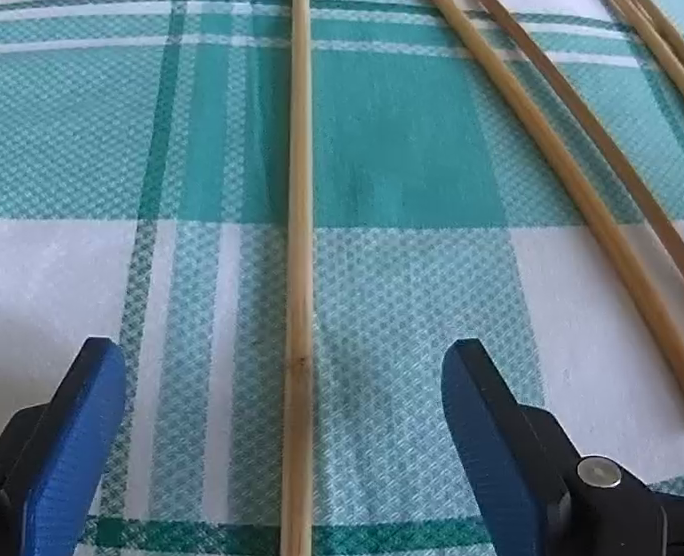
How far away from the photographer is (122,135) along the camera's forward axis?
16.7cm

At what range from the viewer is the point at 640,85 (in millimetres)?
204

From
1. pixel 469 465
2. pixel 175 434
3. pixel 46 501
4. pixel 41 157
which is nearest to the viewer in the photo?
pixel 46 501

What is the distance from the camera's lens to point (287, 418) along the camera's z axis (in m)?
0.13

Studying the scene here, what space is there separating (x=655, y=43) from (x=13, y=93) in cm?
24.0

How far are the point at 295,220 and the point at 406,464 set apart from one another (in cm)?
6.6

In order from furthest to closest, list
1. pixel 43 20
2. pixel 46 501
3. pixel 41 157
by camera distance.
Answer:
1. pixel 43 20
2. pixel 41 157
3. pixel 46 501

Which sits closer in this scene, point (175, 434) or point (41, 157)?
point (175, 434)

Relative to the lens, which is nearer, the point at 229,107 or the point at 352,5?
the point at 229,107

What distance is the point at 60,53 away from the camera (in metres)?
0.18

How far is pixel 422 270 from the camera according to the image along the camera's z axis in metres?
0.15

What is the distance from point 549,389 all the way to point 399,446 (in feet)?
0.13

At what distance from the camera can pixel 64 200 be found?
0.15m

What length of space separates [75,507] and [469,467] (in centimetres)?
6.5

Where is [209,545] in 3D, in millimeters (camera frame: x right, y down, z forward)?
(-26, 56, 117)

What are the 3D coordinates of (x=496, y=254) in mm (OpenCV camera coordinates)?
(41, -6, 160)

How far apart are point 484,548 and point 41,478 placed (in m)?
0.09

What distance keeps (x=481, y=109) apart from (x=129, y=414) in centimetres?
13.6

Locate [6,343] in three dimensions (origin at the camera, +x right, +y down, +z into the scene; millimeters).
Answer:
(-79, 18, 131)

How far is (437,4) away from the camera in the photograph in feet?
0.69

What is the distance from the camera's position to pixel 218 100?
17.7cm

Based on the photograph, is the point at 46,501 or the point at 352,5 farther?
the point at 352,5

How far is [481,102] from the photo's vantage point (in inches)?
7.43
